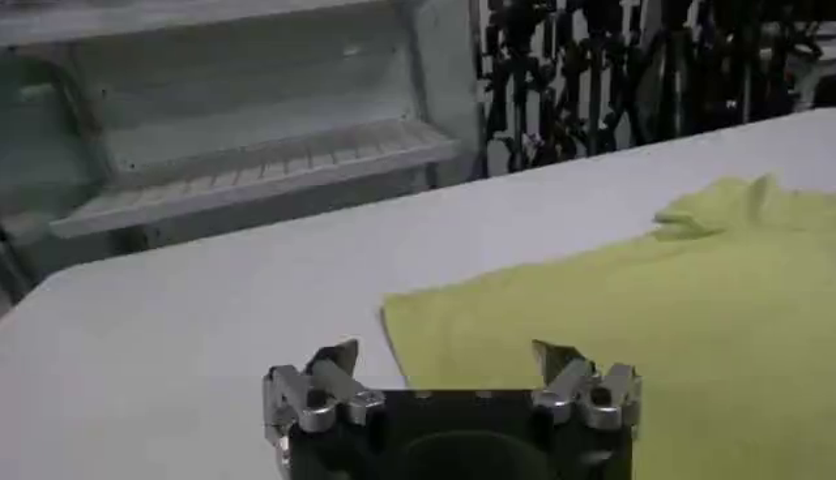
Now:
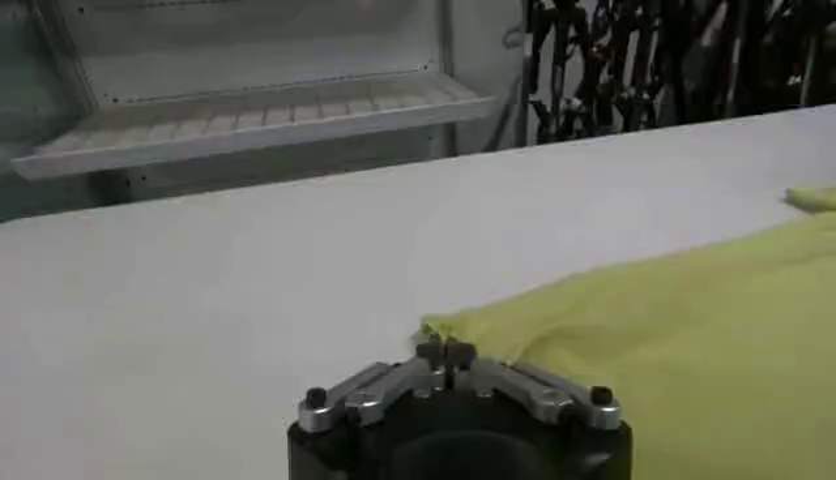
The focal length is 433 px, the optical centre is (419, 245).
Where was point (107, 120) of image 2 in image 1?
[127, 183]
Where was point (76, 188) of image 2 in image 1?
[99, 244]
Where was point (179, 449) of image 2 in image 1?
[201, 394]
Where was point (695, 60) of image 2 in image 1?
[652, 88]
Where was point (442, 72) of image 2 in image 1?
[418, 120]
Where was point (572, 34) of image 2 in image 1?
[529, 79]
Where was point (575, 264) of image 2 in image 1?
[482, 266]
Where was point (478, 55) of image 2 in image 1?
[449, 102]
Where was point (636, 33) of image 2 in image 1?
[587, 73]
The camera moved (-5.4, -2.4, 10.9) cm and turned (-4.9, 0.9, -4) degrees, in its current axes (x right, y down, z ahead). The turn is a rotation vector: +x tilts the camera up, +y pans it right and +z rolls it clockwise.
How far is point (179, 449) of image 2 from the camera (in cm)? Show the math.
Match in image 1: (201, 394)
Lens distortion: small
Corrected for the turn = (201, 394) rotated by (4.9, -0.9, 4) degrees = (189, 339)
Shift in y = 339 - 449 = -110 px
Pixels from centre = 339 - 245 = 94 px
Depth = (focal length × move down - pixels from centre × move ahead) / shift = (433 × (-2.4) - 94 × 10.9) / (-110) = (-1039.2 - 1024.6) / (-110) = -2063.8 / (-110) = 18.8 cm
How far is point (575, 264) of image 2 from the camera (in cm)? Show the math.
Match in image 1: (482, 266)
Lens distortion: small
Corrected for the turn = (482, 266) rotated by (4.9, -0.9, 4) degrees = (475, 233)
Shift in x = 475 - 575 = -100 px
Pixels from centre = 475 - 419 = 56 px
Depth = (focal length × move right - pixels from centre × move ahead) / shift = (433 × (-5.4) - 56 × 10.9) / (-100) = (-2338.2 - 610.4) / (-100) = -2948.6 / (-100) = 29.5 cm
